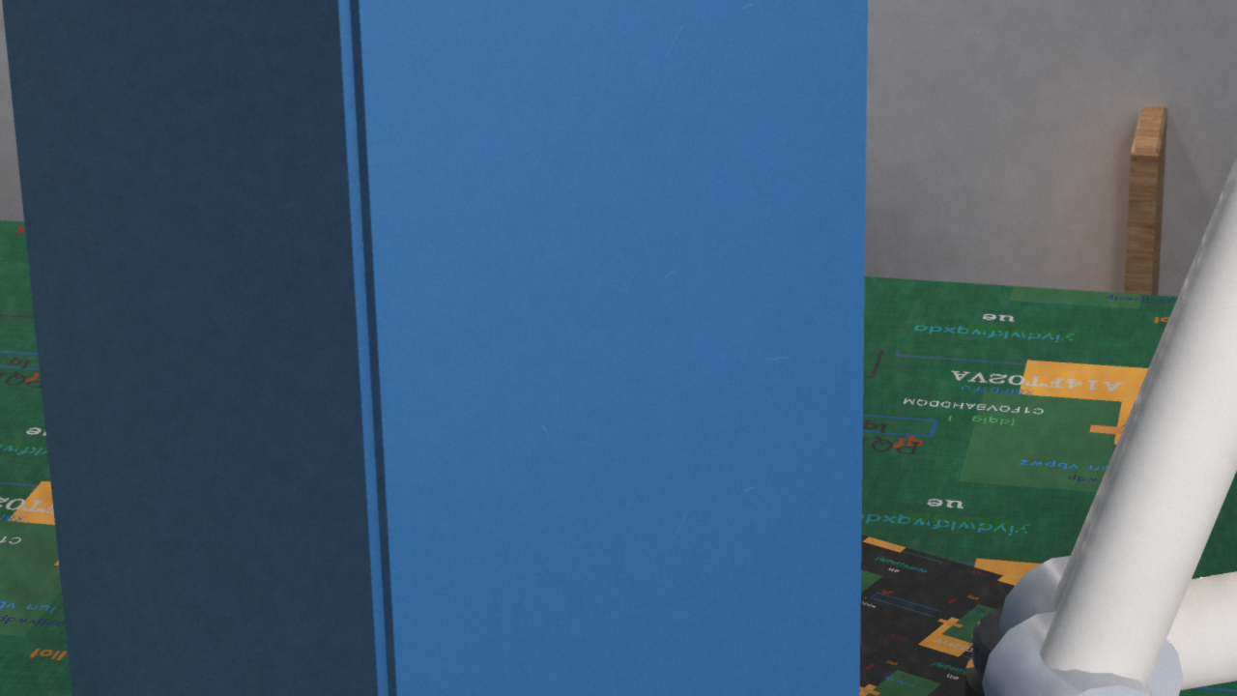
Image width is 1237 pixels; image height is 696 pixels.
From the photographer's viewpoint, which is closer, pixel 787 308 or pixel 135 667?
pixel 787 308

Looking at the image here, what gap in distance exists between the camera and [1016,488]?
1.682 metres

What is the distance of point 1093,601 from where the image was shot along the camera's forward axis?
3.909ft

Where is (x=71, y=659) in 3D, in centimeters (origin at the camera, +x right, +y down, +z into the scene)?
(-25.1, 14.3, 146.7)

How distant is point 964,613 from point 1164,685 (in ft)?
0.888

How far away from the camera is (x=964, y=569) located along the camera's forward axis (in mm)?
1554

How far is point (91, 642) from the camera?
1421mm

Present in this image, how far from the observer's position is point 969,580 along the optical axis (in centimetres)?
154.4

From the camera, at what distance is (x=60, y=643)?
1.548 metres

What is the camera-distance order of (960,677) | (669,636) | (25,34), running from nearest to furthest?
(669,636), (25,34), (960,677)

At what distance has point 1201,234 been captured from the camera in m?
4.004

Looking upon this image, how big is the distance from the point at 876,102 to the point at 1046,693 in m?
2.709

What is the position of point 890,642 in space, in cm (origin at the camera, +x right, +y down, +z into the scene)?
(12.7, 13.7, 148.9)

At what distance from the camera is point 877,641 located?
149.0cm

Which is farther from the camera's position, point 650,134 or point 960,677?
point 960,677

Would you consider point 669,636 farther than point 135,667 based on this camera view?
No

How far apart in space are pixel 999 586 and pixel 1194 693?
11.0cm

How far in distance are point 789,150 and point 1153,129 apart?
290.7cm

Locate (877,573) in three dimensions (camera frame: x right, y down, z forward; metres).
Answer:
(0.126, 0.110, 1.552)

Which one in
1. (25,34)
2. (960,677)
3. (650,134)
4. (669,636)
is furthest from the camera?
(960,677)

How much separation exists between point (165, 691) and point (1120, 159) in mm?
2785

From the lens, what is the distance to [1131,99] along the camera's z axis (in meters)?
3.916

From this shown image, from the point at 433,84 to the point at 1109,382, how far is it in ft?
3.019
